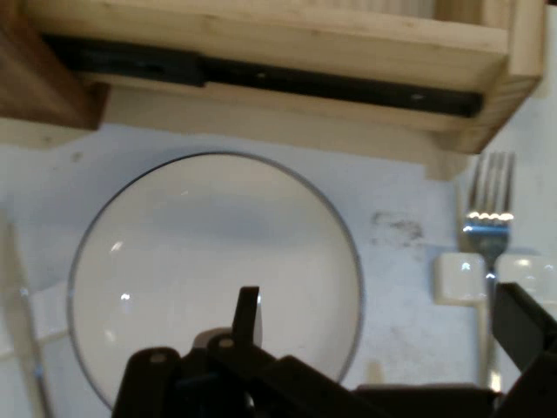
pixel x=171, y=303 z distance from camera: 34.8 cm
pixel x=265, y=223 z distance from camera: 35.9 cm
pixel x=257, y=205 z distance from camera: 36.2 cm
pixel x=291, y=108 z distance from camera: 35.6 cm
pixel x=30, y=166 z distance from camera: 38.9 cm
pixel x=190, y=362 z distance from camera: 12.8 cm
